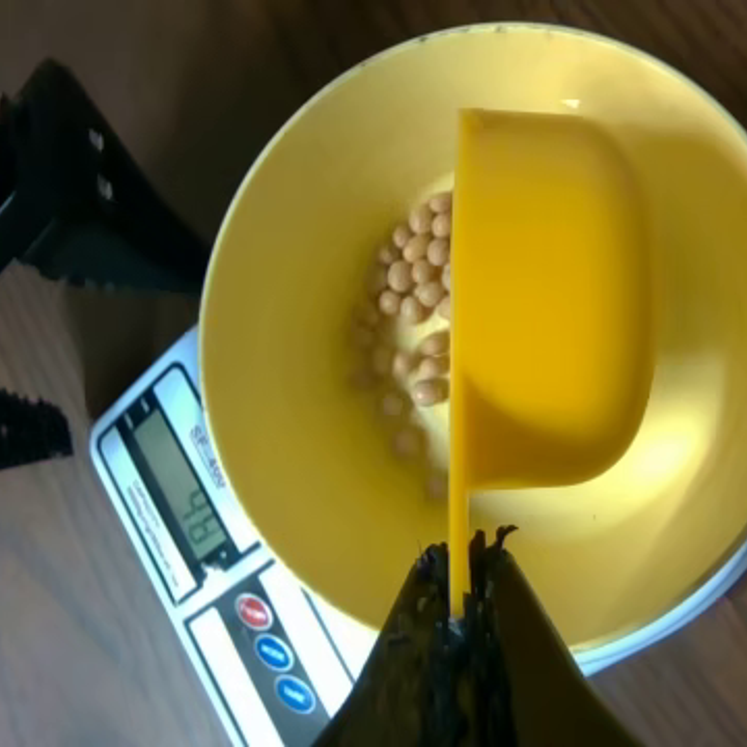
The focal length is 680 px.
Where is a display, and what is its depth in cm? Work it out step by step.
Position in the image: (185, 496)
Opposite edges: (146, 418), (213, 551)
Size in the image = √((213 - 146)² + (551 - 418)²) = 149 px
Real size ≈ 5.2 cm
Distance = focal length · real size / size in the image = 680 · 5.2 / 149 = 23.7 cm
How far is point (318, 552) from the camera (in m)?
0.153
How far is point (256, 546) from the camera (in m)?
0.217
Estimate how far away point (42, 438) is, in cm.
24.9
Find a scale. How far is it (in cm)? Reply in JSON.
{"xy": [277, 650], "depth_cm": 21.6}
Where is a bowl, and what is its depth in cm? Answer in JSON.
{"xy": [272, 333], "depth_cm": 16.3}
